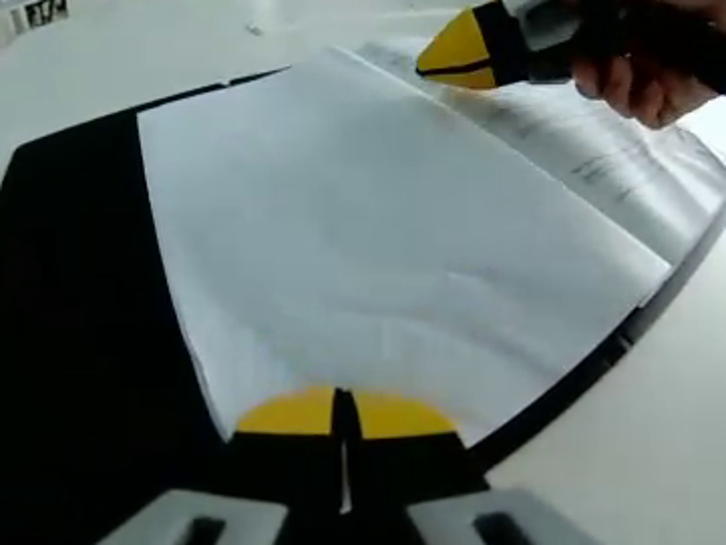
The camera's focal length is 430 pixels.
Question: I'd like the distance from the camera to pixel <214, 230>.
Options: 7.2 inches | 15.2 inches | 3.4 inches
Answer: 7.2 inches

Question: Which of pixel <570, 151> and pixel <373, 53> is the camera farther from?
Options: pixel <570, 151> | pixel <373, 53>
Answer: pixel <373, 53>

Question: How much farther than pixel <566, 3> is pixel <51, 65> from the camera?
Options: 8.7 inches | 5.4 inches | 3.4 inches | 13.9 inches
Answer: 8.7 inches

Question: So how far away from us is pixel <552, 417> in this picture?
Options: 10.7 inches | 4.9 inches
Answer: 4.9 inches

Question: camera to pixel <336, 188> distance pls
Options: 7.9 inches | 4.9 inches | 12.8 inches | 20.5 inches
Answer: 7.9 inches

